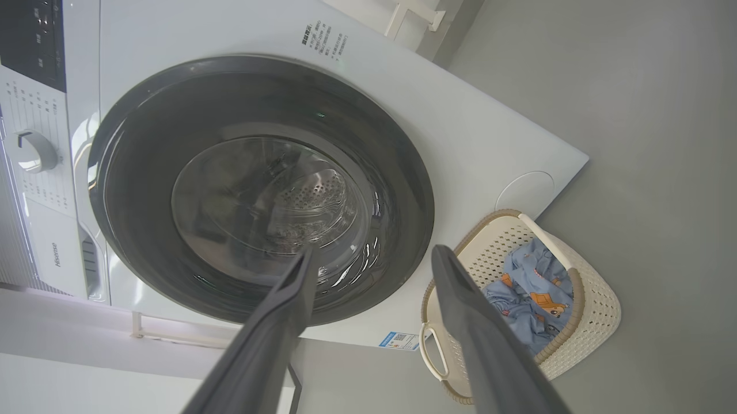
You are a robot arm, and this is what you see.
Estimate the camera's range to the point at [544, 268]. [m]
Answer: 0.421 m
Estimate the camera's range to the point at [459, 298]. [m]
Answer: 0.082 m
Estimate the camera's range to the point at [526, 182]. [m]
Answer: 0.480 m
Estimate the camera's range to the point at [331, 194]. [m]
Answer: 0.491 m
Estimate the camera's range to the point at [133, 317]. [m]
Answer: 1.888 m
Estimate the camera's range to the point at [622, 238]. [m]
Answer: 0.418 m
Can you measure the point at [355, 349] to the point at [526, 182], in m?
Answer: 0.951 m
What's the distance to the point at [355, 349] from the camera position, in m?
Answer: 1.164 m
